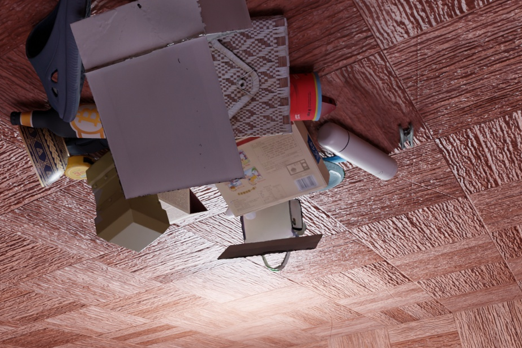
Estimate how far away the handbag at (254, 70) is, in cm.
76.7
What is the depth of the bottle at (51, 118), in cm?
87.1
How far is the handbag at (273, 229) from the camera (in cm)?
124.3
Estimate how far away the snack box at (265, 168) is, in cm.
99.2
